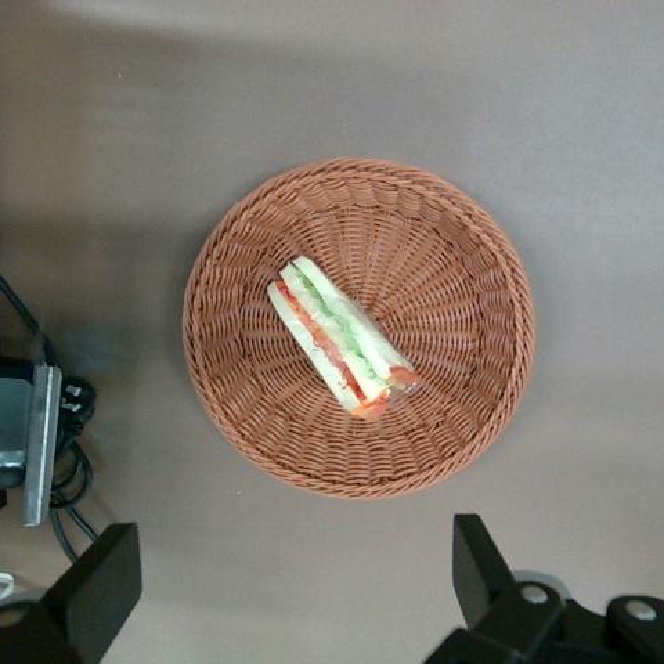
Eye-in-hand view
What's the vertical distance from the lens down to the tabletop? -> The camera is at 48.8 cm.
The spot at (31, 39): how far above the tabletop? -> Its height is 0.0 cm.
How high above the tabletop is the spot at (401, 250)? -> Its height is 1.6 cm.
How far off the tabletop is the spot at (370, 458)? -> It's 2.9 cm up.
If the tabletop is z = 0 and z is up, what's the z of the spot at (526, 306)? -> Its height is 5.8 cm.
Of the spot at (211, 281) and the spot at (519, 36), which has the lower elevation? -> It's the spot at (519, 36).
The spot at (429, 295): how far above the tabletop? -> It's 1.7 cm up.
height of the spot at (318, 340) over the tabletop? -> It's 8.9 cm up.
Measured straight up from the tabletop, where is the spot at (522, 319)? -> Its height is 5.8 cm.
